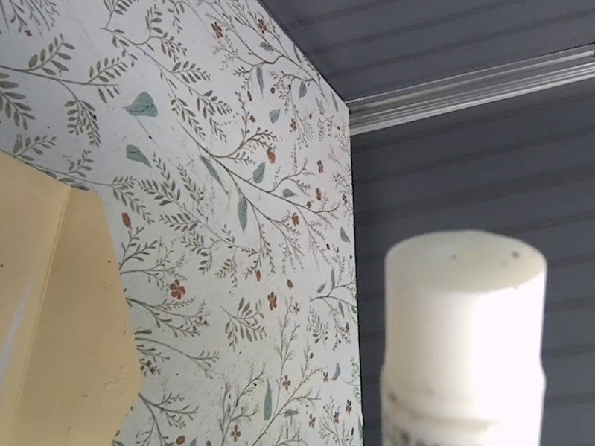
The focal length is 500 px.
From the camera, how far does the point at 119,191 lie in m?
0.41

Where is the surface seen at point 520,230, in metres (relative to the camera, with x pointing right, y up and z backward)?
(0.316, -0.011, -0.668)

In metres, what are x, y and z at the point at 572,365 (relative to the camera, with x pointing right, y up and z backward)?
(0.351, -0.176, -0.584)

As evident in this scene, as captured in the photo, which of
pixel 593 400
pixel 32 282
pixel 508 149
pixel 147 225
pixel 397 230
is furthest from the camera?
pixel 397 230

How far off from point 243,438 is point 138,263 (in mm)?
171

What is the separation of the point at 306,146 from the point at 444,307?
0.61m

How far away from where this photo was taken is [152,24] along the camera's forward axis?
46.2 cm

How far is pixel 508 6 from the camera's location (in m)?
0.61

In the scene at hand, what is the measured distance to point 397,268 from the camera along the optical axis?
0.220 feet

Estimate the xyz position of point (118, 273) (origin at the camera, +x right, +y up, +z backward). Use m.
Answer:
(-0.103, -0.029, -0.362)

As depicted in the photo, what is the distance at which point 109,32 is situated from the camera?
423mm

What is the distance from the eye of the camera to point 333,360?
637 millimetres

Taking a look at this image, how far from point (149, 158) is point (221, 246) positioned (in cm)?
9.6

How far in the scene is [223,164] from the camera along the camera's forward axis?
0.51 metres

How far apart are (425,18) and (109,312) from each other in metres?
0.51

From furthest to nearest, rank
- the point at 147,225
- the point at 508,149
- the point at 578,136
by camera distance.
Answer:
the point at 508,149
the point at 578,136
the point at 147,225

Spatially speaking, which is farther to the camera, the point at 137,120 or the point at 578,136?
the point at 578,136

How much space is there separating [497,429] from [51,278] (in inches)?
13.06

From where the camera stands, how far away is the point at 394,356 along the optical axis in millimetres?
68

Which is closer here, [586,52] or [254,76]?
[254,76]

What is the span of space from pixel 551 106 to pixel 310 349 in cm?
48.0

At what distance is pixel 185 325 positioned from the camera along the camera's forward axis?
1.433 feet

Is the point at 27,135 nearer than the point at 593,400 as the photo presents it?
Yes
